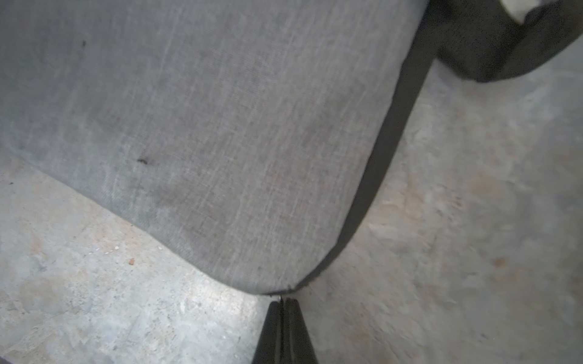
- Give me the depth of the surface at (200, 264).
- About 0.105 m from the camera.
- Let me know the depth of the surface at (256, 17).
- I'd estimate 0.096 m.
- Please report the distance between the lens and the surface at (327, 187).
- 0.093 m, roughly.
